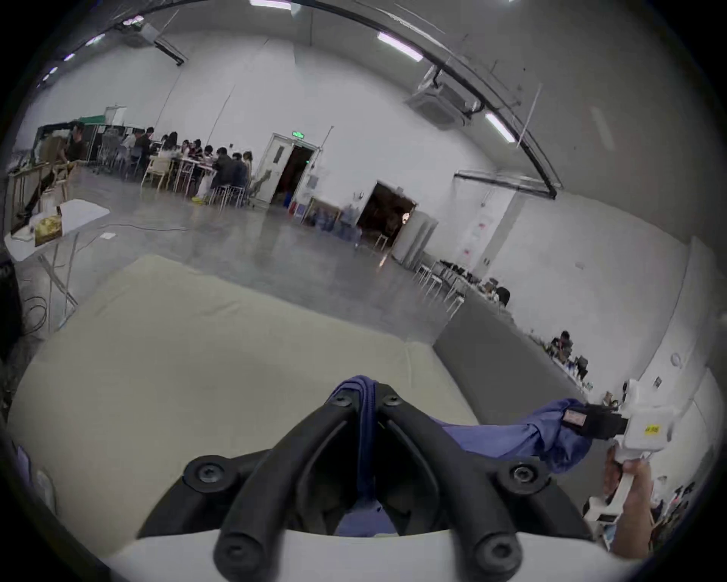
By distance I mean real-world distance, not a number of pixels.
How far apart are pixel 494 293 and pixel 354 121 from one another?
6.088 meters

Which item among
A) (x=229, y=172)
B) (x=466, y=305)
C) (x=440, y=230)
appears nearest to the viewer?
(x=466, y=305)

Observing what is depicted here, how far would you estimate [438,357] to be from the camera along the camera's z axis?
1.426 m

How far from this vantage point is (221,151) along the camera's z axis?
300.0 centimetres

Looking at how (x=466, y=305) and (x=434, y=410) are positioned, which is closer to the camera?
(x=434, y=410)

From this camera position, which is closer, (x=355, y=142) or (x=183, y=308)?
(x=183, y=308)

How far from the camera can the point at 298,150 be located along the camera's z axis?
5370 millimetres

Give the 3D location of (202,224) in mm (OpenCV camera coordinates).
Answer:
(-2463, -1030, 2600)

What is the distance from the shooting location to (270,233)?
366.9 cm

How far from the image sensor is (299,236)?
437.9 cm

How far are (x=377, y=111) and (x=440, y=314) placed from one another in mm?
6060

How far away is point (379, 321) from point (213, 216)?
10.970ft

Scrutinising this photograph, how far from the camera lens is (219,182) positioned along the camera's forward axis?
3.166 meters

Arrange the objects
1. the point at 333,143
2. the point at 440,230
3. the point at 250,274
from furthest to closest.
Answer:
the point at 440,230, the point at 333,143, the point at 250,274

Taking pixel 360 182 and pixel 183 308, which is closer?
pixel 183 308

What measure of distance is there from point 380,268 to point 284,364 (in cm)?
451.4

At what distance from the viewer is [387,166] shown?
5.963 metres

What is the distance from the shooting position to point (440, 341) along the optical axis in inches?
57.64

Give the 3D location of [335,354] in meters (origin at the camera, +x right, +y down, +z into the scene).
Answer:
(-0.135, 0.296, 0.986)

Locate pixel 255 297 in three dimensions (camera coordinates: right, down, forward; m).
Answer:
(-0.579, 0.029, 1.055)

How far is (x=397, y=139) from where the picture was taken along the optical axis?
219.19 inches

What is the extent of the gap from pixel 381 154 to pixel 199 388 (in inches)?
275.35

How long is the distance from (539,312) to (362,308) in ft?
18.059
